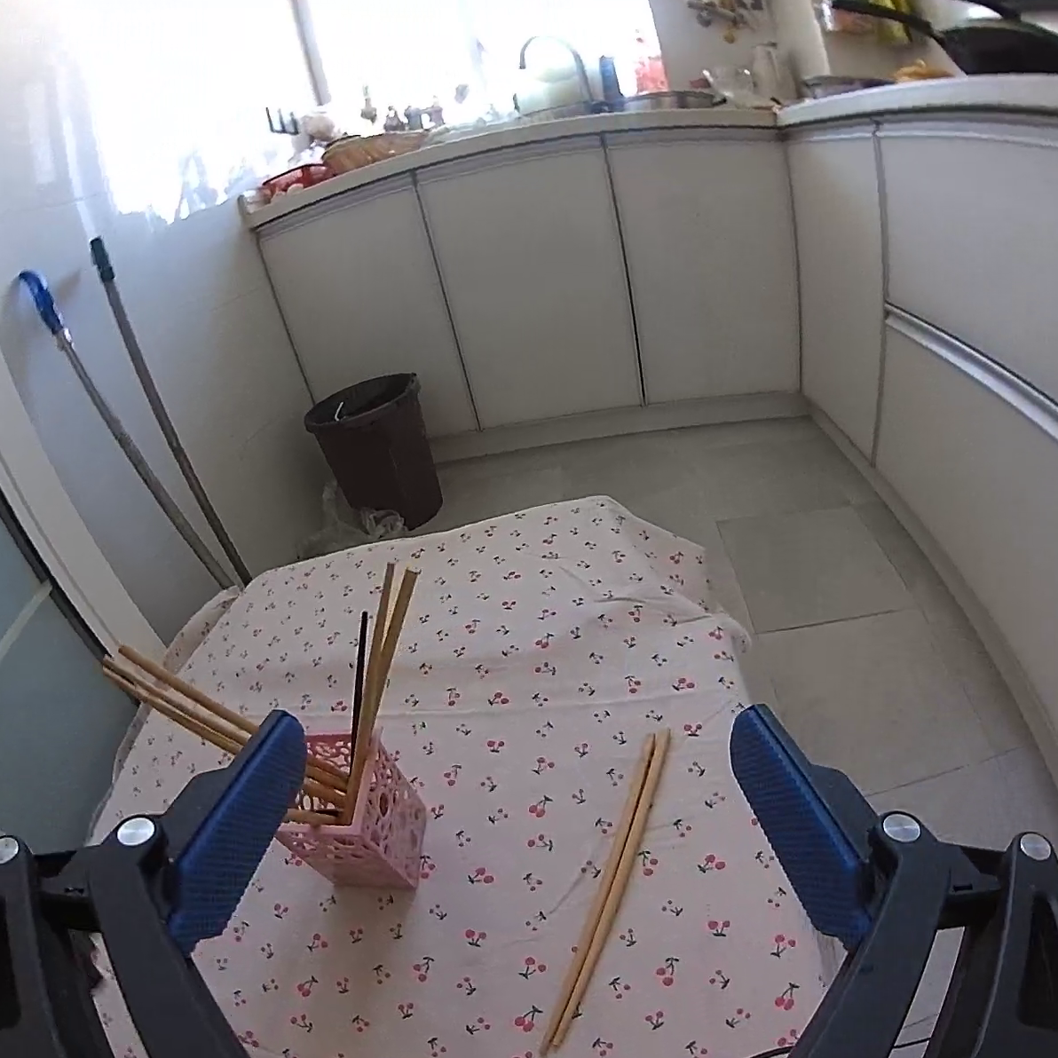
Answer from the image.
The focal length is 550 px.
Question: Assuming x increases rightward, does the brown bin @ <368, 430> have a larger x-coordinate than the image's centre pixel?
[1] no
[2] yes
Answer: 1

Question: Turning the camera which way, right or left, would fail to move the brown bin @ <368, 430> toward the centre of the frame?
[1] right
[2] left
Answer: 1

